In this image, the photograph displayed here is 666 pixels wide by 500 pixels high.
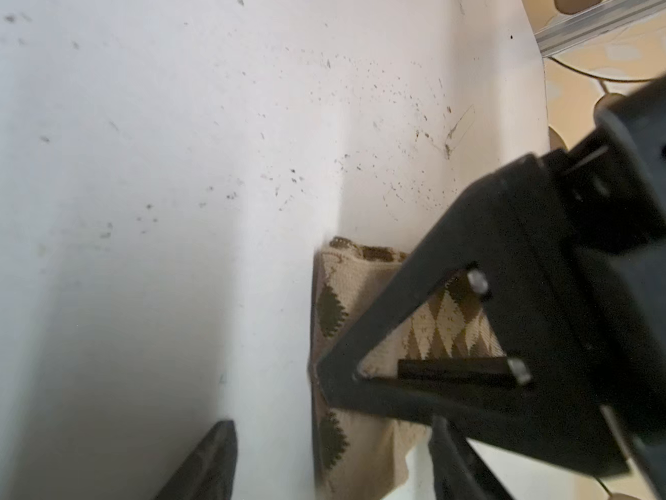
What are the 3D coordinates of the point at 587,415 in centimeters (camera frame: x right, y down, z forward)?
(5.4, 3.3, 7.3)

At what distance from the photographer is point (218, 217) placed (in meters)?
0.102

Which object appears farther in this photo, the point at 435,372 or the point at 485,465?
the point at 435,372

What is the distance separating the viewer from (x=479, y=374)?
0.110 m

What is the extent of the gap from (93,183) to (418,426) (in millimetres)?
142

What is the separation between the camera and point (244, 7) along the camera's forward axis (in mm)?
115

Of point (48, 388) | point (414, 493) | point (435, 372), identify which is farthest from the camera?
point (414, 493)

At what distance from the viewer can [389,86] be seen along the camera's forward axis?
0.185 m

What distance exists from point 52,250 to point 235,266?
0.045 metres

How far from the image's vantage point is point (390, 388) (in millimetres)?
105

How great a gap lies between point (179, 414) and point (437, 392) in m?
0.071

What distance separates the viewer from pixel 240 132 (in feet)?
0.361

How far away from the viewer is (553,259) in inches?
2.87

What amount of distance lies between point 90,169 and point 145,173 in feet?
0.039

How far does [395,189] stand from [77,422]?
6.05 inches

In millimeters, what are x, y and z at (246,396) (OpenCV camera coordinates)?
(-27, 42, 105)

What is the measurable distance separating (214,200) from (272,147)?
31mm

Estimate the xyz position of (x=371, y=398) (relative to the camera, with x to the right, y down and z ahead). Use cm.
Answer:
(1.2, 4.4, 10.8)

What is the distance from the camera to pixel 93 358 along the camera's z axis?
77 mm

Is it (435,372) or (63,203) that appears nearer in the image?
(63,203)

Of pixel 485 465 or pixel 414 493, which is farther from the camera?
pixel 414 493

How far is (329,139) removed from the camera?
144mm

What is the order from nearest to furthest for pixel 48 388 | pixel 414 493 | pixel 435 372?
pixel 48 388
pixel 435 372
pixel 414 493
